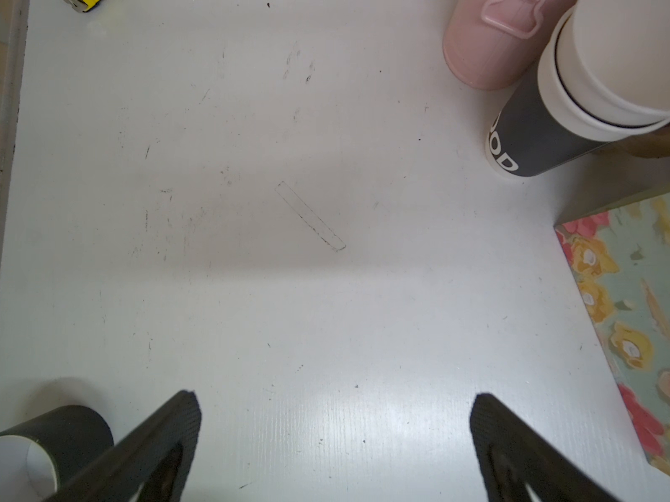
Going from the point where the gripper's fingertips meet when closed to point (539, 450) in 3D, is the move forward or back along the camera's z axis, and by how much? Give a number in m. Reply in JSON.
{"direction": "back", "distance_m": 0.028}

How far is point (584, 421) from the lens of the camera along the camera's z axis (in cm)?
25.0

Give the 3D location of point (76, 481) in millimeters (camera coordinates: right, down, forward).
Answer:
(-57, 47, 62)

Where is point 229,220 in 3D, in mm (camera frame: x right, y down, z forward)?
(-105, -29, 281)

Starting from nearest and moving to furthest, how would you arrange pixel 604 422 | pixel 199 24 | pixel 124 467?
pixel 124 467 < pixel 604 422 < pixel 199 24

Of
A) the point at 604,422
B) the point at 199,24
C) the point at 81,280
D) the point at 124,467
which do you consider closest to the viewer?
the point at 124,467

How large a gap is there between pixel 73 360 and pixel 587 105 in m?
0.452

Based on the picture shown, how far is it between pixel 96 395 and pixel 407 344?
0.976 feet

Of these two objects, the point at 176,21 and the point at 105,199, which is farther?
the point at 176,21

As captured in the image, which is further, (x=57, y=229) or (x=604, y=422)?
(x=57, y=229)

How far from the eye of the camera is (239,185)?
0.285 meters

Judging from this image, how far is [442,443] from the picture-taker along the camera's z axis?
0.825 ft

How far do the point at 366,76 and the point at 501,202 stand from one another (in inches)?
7.21

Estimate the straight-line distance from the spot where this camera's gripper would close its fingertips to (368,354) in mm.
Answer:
174

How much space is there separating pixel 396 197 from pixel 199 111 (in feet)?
0.730

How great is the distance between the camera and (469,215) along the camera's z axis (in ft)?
0.901

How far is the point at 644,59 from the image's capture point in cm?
16.2

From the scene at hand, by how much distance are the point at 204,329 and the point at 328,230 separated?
0.488 ft

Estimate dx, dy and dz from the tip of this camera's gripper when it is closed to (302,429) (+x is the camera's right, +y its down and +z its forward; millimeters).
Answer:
(-30, 103, 161)

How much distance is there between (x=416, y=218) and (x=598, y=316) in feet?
0.589

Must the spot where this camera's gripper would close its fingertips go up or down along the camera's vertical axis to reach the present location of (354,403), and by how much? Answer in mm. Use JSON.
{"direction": "down", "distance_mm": 81}

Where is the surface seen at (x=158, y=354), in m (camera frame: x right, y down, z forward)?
(-0.169, 0.093, 0.268)

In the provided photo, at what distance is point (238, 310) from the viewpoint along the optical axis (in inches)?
10.64

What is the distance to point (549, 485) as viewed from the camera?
0.061 m

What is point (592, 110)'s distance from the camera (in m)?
0.167

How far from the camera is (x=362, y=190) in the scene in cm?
28.0

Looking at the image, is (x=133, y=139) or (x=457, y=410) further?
(x=133, y=139)
